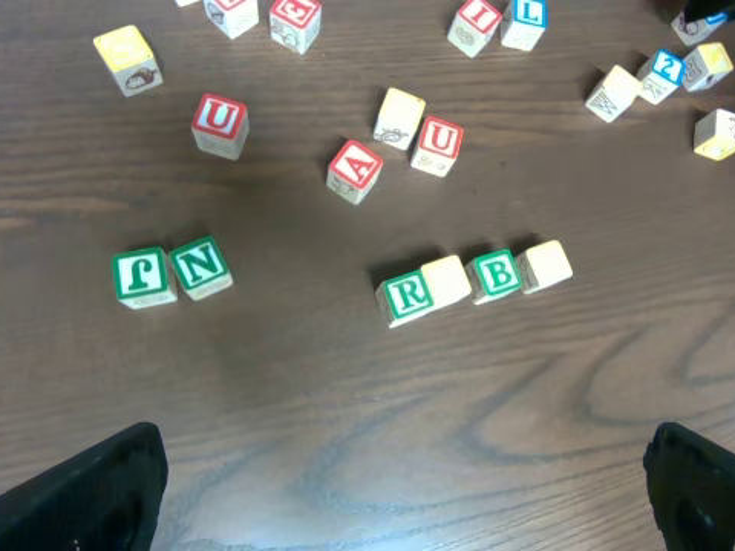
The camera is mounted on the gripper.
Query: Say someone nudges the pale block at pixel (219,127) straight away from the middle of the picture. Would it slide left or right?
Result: left
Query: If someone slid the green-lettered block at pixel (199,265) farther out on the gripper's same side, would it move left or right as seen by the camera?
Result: left
